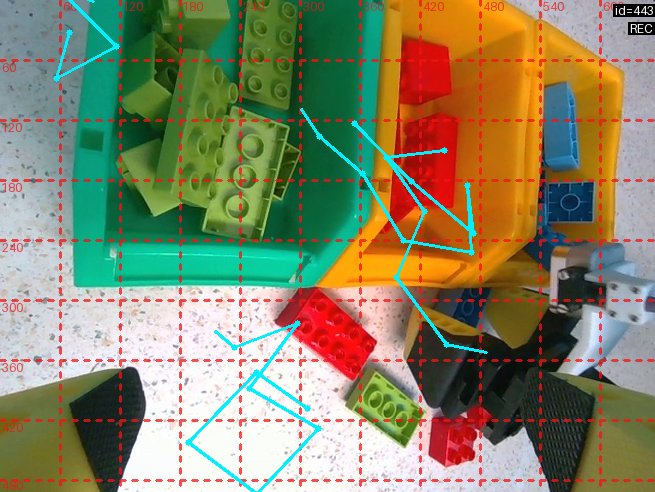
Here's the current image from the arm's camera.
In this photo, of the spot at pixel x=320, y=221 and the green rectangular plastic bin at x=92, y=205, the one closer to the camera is the green rectangular plastic bin at x=92, y=205.
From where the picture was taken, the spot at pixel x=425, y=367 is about 0.264 m away.
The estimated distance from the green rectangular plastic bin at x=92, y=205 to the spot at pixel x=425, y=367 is 0.216 m.
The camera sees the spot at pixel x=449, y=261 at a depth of 0.269 m.
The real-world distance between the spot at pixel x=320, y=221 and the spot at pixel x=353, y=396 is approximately 0.136 m.
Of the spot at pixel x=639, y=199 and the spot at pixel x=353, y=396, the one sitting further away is the spot at pixel x=639, y=199.
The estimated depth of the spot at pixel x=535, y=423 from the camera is 0.088 m.
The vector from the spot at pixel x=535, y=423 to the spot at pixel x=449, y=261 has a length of 0.186 m.
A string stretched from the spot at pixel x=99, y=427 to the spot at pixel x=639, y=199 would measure 0.622 m.
